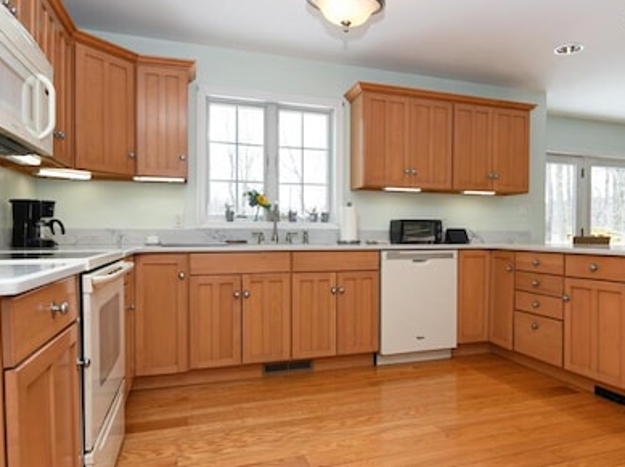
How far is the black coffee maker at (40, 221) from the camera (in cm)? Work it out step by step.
Opposite edges: (11, 229), (65, 228)
Actual size ≈ 30.0 cm
Size in pixels = √((65 - 11)² + (229 - 228)²) = 54 px
Focal length ≈ 470 px
Distance = focal length × actual size / size in pixels = 470 × 30.0 / 54 = 261.1 cm
